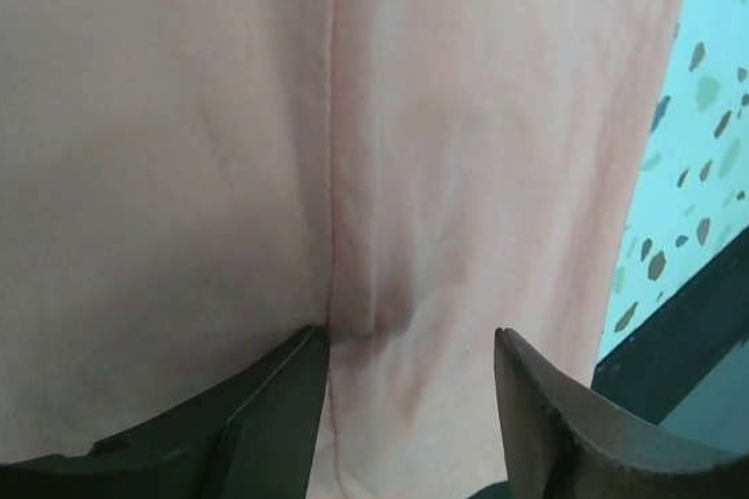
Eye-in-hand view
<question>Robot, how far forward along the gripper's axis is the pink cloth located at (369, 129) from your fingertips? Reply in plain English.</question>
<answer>To be level with the pink cloth located at (369, 129), the gripper must still advance 2.8 cm.</answer>
